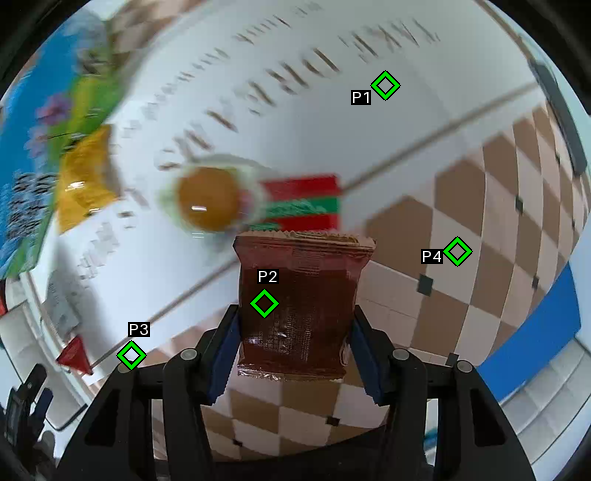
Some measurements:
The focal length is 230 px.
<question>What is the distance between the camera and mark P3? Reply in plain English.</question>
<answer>That's 182 mm.</answer>
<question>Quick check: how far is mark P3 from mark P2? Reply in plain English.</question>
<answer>About 200 mm apart.</answer>
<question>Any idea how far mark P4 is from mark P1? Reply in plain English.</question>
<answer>Roughly 130 mm in a straight line.</answer>
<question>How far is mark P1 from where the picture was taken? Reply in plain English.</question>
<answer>Maybe 118 mm.</answer>
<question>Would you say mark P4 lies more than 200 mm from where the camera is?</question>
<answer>No</answer>
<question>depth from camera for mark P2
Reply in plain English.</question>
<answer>Roughly 104 mm.</answer>
